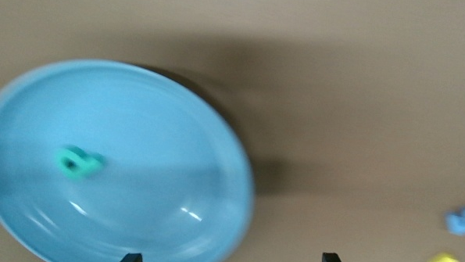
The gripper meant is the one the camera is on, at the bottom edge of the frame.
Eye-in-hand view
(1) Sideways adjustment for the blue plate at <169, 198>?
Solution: 0.060 m left.
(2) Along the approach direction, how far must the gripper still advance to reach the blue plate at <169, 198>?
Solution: Approx. 0.091 m.
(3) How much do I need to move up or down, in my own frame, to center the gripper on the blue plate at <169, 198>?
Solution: 0.010 m up.
